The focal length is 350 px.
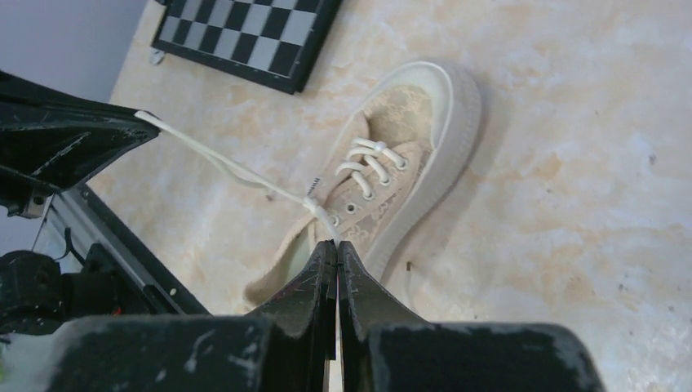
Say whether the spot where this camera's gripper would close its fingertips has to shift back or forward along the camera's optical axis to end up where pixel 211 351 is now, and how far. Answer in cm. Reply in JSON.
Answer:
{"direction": "back", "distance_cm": 11.8}

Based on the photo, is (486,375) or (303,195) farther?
(303,195)

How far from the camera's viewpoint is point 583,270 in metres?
0.230

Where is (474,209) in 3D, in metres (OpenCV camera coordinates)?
(0.099, 0.009, 0.273)

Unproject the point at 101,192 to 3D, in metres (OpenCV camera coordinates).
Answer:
(-0.403, -0.010, 0.577)

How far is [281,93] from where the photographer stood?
1.311ft

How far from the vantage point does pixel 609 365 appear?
21.6 centimetres

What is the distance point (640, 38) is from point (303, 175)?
0.943 feet

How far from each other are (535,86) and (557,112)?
0.027 meters

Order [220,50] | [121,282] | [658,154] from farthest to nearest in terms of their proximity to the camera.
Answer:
[121,282], [220,50], [658,154]

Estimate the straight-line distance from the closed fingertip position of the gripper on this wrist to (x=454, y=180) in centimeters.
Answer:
15.2

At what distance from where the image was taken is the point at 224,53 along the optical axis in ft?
1.413

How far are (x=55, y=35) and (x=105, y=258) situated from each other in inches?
14.89

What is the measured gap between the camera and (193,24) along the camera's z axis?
474 millimetres

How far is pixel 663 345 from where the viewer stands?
205mm

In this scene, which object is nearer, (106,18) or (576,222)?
(576,222)

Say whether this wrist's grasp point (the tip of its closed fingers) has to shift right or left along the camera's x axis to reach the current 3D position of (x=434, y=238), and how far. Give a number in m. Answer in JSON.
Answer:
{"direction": "right", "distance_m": 0.075}

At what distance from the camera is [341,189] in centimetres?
25.8

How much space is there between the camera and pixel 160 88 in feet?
1.747

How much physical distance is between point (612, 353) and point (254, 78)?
39.6cm

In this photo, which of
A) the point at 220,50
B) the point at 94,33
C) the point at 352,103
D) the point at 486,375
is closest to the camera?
the point at 486,375

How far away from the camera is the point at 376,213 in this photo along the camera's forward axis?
252 mm

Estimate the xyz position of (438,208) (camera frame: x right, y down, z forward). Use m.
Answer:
(0.075, 0.008, 0.287)

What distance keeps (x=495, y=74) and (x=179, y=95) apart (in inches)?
16.80

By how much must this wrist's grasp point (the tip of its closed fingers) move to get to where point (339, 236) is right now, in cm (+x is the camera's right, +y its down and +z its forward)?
(-0.1, 0.5, 9.3)

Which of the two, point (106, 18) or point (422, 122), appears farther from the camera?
point (106, 18)

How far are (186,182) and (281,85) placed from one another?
197 millimetres
